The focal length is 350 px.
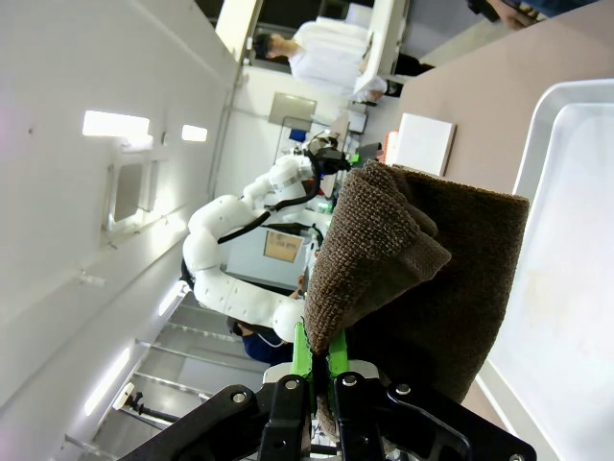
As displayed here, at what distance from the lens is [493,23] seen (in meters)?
1.752

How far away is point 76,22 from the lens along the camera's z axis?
1522mm

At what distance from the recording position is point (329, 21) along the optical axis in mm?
2220

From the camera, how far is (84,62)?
5.845 ft

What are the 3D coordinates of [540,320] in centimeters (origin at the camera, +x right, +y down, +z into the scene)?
(25.2, 8.8, 31.2)

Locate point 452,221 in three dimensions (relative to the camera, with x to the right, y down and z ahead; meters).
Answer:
(0.061, -0.007, 0.138)

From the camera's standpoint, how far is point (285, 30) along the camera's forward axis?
5.172 metres

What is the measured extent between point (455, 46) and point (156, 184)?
323.6 cm

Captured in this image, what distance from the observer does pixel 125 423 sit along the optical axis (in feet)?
9.451

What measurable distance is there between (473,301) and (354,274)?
0.234 feet

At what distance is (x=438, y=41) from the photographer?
2657 millimetres

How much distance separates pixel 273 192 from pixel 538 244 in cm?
95.5

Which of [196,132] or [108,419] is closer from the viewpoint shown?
[108,419]

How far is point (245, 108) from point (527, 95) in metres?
6.210

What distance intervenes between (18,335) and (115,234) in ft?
4.846

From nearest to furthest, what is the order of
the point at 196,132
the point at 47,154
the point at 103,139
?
1. the point at 47,154
2. the point at 103,139
3. the point at 196,132

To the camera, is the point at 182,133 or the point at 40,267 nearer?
the point at 40,267

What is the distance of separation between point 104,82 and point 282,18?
4.094 meters

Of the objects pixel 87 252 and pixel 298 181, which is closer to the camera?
pixel 298 181

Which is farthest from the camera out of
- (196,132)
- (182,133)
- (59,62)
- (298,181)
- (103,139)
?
(196,132)

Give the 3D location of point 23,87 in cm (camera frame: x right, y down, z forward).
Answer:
(-151.4, -80.3, 129.2)

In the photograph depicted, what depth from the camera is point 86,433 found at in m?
2.405

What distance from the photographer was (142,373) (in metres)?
3.578
